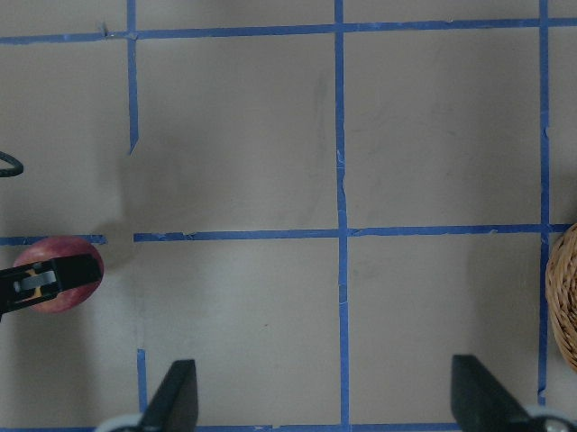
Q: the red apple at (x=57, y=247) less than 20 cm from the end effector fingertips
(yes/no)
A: no
